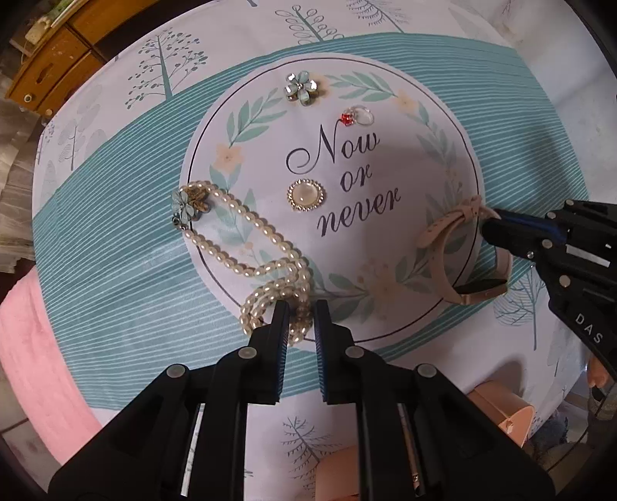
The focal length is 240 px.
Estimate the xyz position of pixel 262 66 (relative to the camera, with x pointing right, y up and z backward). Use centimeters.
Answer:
(-3.0, 13.0, -13.9)

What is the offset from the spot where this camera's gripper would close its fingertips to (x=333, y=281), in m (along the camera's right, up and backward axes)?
(0.018, 0.012, -0.001)

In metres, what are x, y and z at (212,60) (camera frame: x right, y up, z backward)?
(-0.073, 0.148, -0.141)

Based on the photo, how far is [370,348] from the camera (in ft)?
0.425

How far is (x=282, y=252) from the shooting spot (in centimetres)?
13.3

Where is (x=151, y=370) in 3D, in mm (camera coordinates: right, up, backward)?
(-114, -96, -133)

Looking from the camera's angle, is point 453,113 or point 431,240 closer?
point 431,240

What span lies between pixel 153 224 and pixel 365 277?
140 millimetres

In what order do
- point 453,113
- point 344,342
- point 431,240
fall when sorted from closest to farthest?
1. point 344,342
2. point 431,240
3. point 453,113

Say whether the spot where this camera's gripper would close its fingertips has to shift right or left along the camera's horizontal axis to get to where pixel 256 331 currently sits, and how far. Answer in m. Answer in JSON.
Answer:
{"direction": "left", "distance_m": 0.019}

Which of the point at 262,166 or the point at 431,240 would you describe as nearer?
the point at 431,240

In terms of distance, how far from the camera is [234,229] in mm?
134

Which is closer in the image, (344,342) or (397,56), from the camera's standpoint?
(344,342)

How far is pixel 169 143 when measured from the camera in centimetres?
13.8

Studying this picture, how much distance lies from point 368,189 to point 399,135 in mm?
46

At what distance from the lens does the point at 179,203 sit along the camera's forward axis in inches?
5.22

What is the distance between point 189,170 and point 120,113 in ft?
0.374

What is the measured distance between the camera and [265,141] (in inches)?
5.36

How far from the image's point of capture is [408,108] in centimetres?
13.5

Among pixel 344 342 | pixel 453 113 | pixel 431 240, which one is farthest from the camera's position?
pixel 453 113

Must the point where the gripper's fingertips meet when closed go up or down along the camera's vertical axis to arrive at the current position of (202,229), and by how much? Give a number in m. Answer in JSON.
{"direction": "up", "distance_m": 0.042}

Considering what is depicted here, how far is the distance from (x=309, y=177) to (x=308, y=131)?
0.101 ft

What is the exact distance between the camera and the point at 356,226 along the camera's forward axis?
0.435 ft

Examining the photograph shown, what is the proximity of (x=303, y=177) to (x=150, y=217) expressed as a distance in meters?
0.106

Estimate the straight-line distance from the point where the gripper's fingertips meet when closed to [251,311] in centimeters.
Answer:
3.0

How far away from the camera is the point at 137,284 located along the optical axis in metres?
0.135

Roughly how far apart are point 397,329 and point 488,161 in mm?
142
